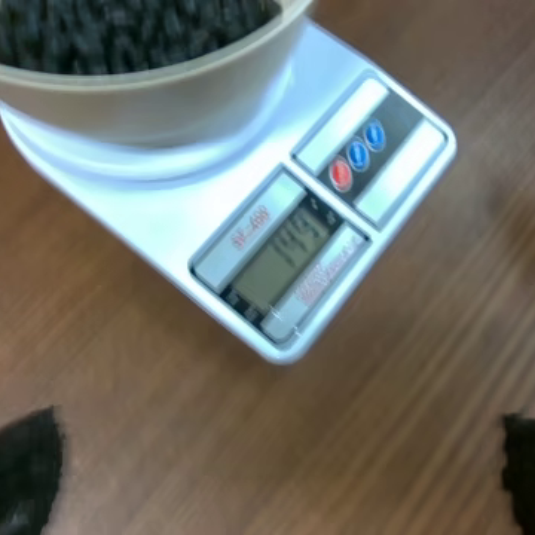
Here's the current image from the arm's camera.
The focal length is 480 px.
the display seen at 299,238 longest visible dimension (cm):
5.2
